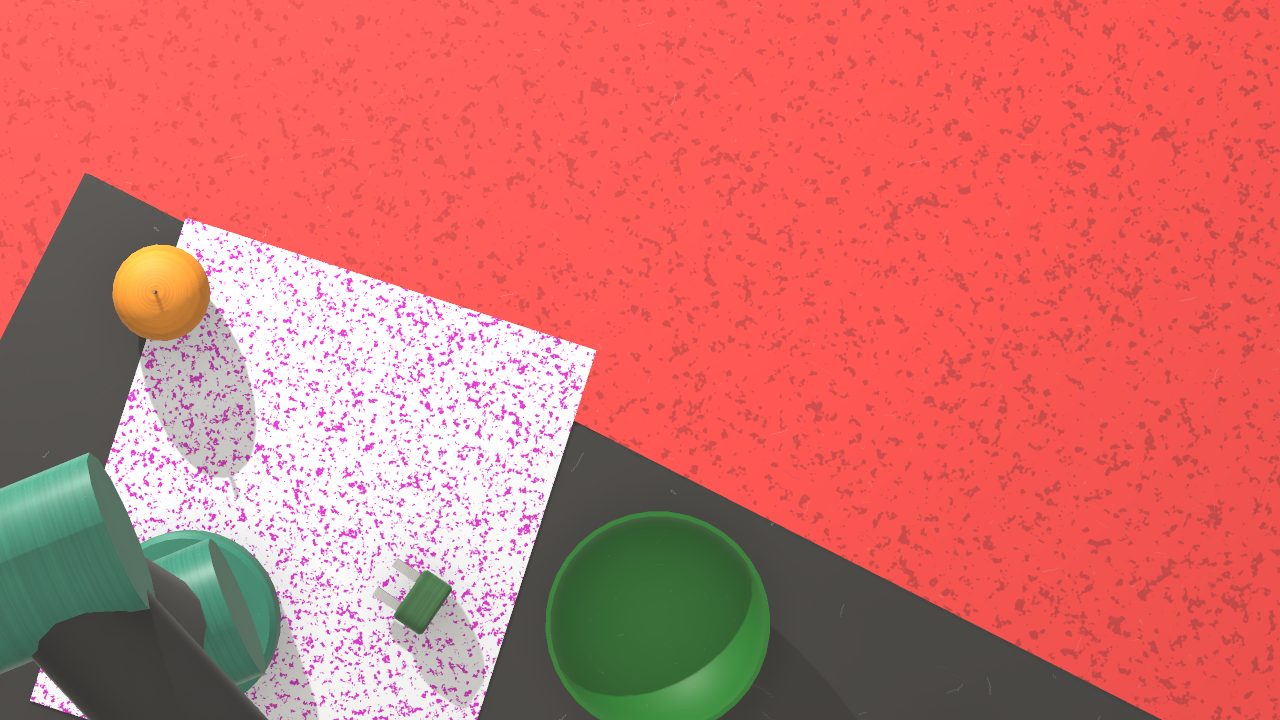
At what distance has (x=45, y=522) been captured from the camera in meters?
1.819

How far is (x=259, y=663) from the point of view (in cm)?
216.6

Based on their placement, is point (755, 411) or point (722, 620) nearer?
point (722, 620)

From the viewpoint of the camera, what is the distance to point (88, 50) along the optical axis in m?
2.988

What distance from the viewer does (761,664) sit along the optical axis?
225.3 cm

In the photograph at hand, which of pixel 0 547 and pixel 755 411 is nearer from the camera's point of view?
pixel 0 547

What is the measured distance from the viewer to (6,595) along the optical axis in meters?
1.815

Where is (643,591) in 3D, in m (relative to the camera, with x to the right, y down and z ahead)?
(0.002, 0.149, 2.300)

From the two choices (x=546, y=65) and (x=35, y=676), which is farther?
(x=546, y=65)

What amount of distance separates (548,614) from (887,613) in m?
0.223

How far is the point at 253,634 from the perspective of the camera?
7.190 feet

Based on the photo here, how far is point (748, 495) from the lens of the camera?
298.8 centimetres

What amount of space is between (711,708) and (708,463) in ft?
2.411

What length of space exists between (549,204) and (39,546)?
3.989 ft

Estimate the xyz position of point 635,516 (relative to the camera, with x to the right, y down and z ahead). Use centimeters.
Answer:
(-0.3, 9.8, 225.2)

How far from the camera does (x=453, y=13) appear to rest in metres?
2.988

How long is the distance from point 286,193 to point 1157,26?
0.739 m
